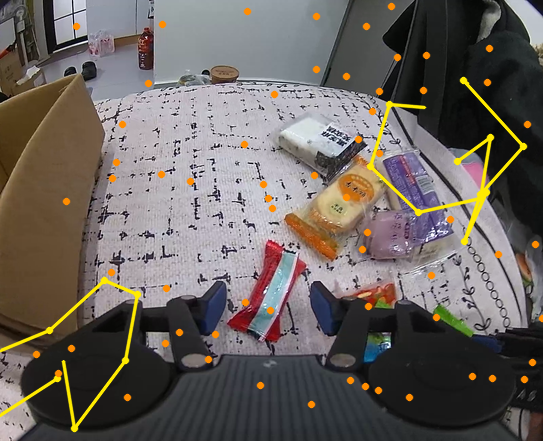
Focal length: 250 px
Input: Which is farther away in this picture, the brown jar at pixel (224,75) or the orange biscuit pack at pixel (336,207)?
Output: The brown jar.
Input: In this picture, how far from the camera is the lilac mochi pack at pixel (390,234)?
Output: 18.1 cm.
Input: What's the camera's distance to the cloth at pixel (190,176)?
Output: 21.3 cm.
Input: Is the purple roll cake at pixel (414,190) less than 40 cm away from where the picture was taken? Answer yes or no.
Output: Yes.
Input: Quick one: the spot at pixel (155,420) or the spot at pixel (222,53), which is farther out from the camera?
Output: The spot at pixel (222,53).
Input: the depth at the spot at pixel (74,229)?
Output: 13.6 cm.
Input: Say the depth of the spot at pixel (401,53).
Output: 44.7 cm.
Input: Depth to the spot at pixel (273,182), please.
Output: 22.3 cm.
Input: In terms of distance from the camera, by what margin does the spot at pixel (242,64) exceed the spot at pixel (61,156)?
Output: 96.3 cm.
